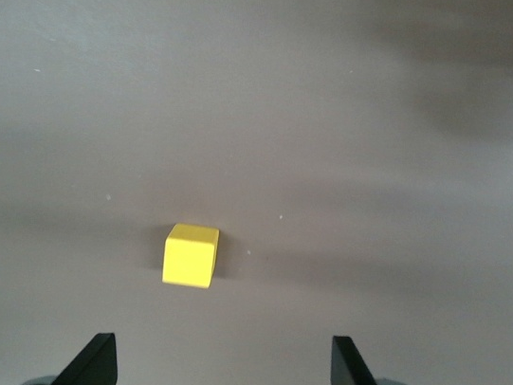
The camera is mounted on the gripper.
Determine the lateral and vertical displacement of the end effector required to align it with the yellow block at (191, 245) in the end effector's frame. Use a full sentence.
Move 4.8 centimeters left and 0.2 centimeters up to align with the yellow block at (191, 245).
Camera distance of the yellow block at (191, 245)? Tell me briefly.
That's 36.9 centimeters.
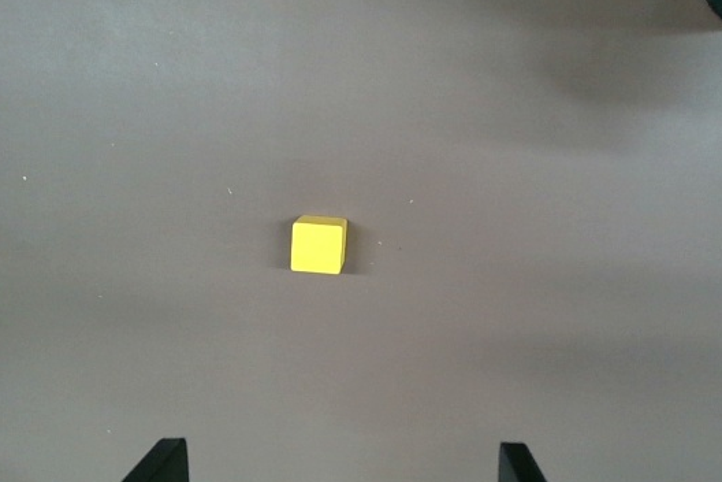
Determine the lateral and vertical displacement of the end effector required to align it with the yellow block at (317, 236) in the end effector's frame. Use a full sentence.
Move 5.0 centimeters left and 4.4 centimeters up to align with the yellow block at (317, 236).
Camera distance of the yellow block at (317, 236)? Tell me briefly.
That's 52.1 centimeters.
